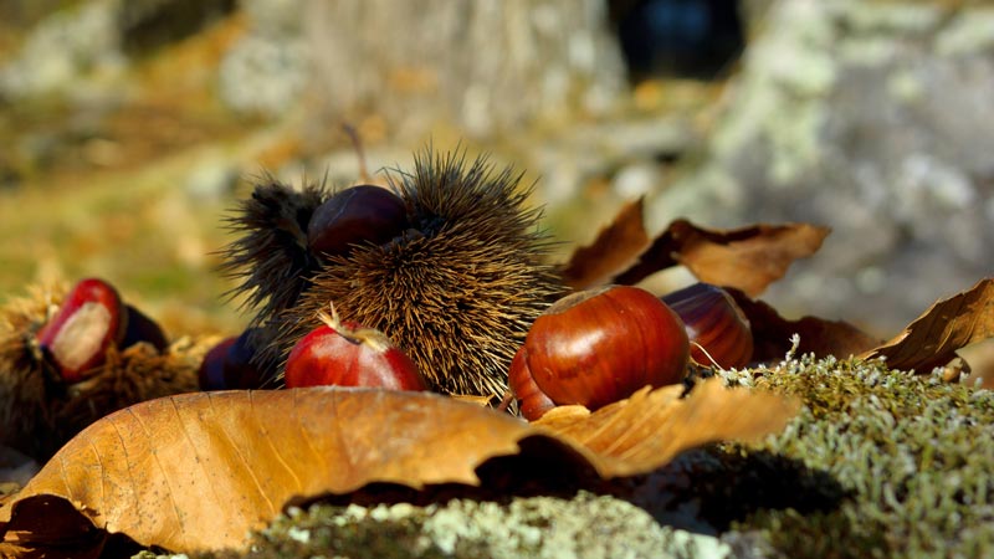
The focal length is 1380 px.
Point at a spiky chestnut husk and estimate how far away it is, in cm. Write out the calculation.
Position in the image: (444, 276)
Edges: (282, 355), (538, 216)
Span in the image = √((538 - 282)² + (355 - 216)²) = 291 px
Real span ≈ 5.5 cm
Depth = focal length · real span / span in the image = 1380 · 5.5 / 291 = 26.1 cm
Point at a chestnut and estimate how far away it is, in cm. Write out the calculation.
Position in the image: (601, 348)
Edges: (512, 368), (683, 329)
Span in the image = √((683 - 512)² + (368 - 329)²) = 175 px
Real span ≈ 3.0 cm
Depth = focal length · real span / span in the image = 1380 · 3.0 / 175 = 23.7 cm
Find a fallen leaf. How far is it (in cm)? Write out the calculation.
Position in the image: (669, 424)
Edges: (534, 424), (798, 404)
Span in the image = √((798 - 534)² + (424 - 404)²) = 265 px
Real span ≈ 3.9 cm
Depth = focal length · real span / span in the image = 1380 · 3.9 / 265 = 20.3 cm
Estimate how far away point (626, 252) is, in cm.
32.6
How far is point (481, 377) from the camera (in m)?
0.257
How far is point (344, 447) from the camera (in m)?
0.216
